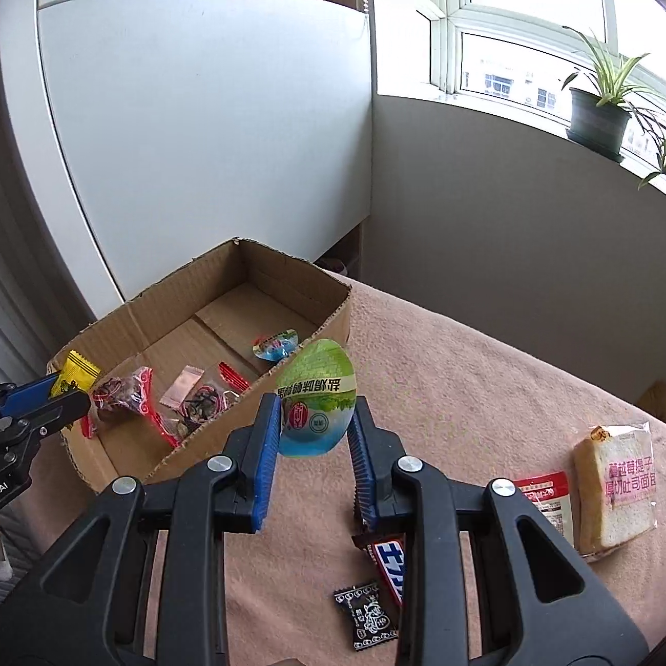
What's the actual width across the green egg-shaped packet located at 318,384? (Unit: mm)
Close to 27 millimetres.
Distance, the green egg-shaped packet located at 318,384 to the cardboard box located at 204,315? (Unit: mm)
approx 261 millimetres
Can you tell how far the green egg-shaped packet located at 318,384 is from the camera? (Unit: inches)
I'd estimate 4.4 inches.
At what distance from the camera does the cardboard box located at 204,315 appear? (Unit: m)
0.340 metres.
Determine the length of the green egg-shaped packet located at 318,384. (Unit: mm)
Roughly 44 millimetres at its longest.
